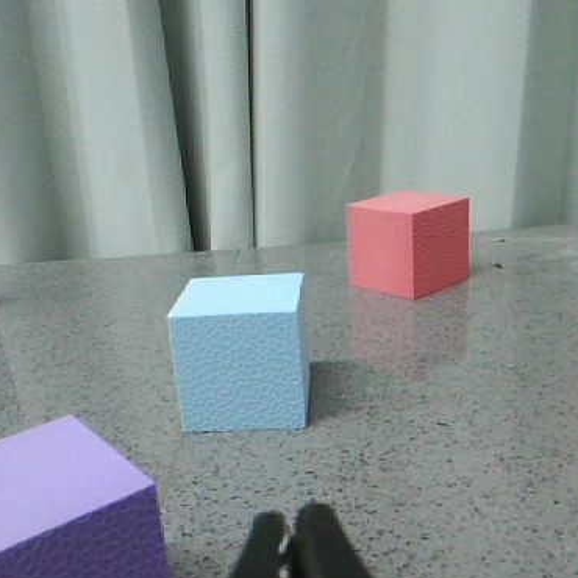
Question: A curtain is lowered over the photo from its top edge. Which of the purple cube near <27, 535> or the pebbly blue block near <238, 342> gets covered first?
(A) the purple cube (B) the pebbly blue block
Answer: (B) the pebbly blue block

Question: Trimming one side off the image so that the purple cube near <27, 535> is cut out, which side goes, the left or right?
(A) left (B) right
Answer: (A) left

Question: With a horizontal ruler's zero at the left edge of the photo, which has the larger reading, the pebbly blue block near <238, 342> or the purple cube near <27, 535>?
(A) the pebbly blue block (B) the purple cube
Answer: (A) the pebbly blue block

